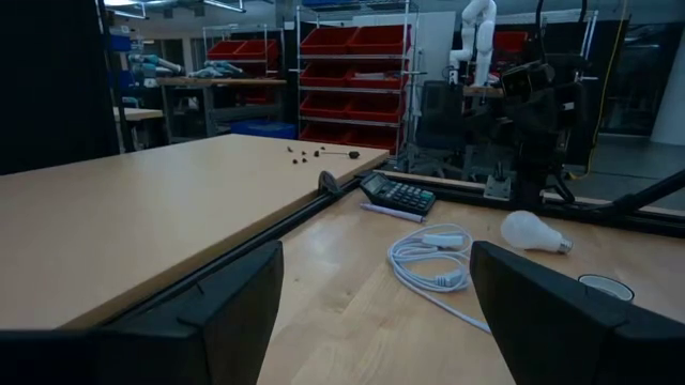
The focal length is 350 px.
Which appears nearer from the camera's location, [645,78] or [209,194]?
[209,194]

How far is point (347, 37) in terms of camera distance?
3.144 meters

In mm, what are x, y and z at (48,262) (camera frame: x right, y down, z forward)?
(-381, 86, 441)

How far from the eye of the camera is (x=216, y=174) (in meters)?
0.840

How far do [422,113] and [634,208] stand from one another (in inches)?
113.80

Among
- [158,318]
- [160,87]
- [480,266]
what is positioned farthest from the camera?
[160,87]

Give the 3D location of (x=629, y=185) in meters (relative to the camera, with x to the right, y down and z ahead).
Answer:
(2.453, -0.084, 2.952)

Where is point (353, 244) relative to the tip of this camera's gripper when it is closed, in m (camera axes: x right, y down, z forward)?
(0.003, 0.055, 0.415)

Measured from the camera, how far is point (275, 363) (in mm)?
302

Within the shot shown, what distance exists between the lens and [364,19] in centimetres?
330.3

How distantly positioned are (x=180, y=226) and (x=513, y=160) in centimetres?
61.9

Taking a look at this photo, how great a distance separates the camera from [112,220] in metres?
0.568

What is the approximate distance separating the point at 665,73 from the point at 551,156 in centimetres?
449.9

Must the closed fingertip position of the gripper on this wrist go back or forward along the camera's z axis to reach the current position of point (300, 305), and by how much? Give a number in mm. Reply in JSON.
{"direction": "forward", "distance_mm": 271}

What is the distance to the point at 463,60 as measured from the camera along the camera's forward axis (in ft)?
7.158

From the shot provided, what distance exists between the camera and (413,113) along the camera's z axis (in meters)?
3.399

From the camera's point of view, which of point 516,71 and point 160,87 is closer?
point 516,71

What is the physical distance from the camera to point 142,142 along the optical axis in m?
2.826

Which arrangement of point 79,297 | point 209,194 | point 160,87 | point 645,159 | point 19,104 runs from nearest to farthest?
point 79,297 → point 209,194 → point 19,104 → point 160,87 → point 645,159

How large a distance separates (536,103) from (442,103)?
114.65 inches

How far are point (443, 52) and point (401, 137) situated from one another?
88.2cm

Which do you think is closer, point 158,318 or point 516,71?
point 158,318

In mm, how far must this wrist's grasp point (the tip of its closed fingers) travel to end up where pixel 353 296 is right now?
307

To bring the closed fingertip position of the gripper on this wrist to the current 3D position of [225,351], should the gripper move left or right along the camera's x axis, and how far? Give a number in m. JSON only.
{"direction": "left", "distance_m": 0.034}

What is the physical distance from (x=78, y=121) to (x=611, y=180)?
3823mm

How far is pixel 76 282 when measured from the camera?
40.0 centimetres

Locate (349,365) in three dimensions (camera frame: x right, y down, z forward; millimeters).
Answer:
(4, 149, 303)
